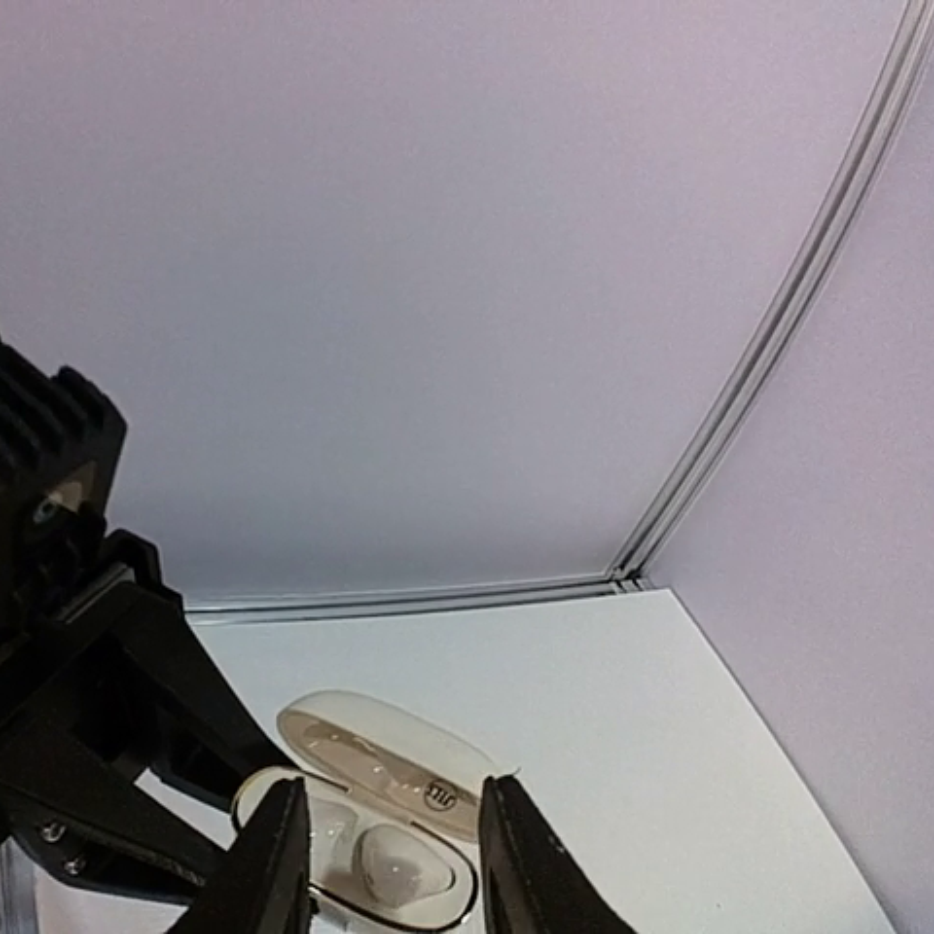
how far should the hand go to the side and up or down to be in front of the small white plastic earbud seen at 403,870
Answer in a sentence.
It needs 2 millimeters right and 27 millimeters down.
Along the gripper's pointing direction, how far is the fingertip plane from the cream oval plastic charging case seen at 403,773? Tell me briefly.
Roughly 23 millimeters.
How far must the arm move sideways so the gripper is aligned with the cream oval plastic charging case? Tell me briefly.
About 2 millimeters right.
